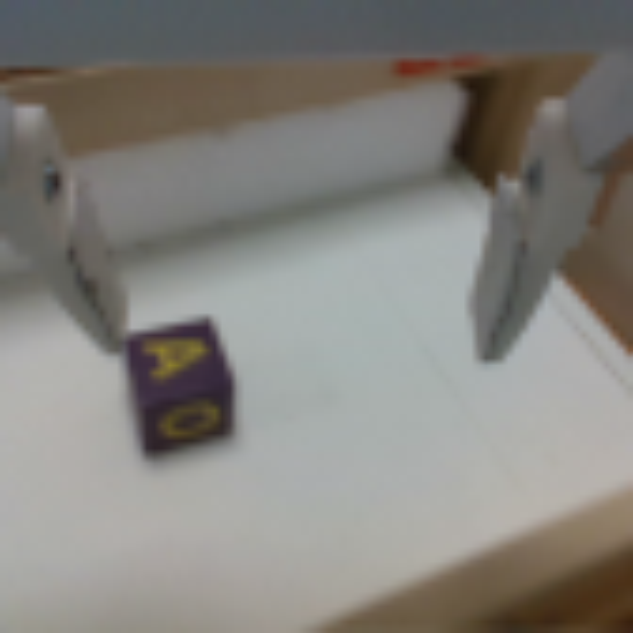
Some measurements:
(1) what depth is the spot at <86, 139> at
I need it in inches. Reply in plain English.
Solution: From the lens, the spot at <86, 139> is about 12.7 inches away.
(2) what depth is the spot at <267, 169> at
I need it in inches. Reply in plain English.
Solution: From the lens, the spot at <267, 169> is about 15.4 inches away.
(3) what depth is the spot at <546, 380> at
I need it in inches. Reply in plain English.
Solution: From the lens, the spot at <546, 380> is about 14.3 inches away.
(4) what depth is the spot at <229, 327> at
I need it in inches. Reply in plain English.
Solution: From the lens, the spot at <229, 327> is about 14.2 inches away.
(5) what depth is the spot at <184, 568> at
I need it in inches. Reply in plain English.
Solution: From the lens, the spot at <184, 568> is about 11.3 inches away.
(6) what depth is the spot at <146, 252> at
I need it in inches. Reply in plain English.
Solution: From the lens, the spot at <146, 252> is about 15.0 inches away.
